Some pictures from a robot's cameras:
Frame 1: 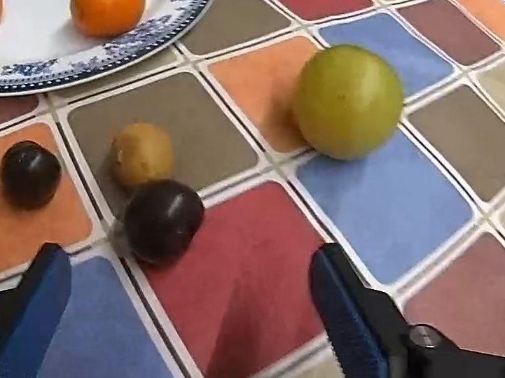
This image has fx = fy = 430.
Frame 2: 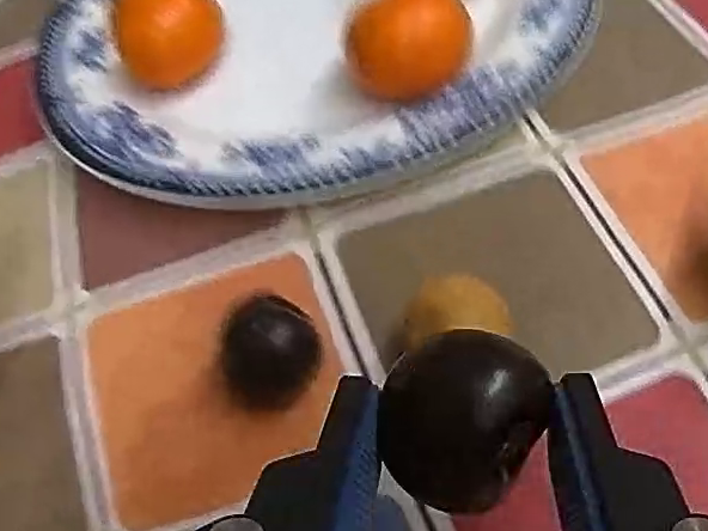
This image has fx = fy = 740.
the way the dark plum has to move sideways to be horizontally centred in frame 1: right.
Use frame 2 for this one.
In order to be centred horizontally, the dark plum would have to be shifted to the left.
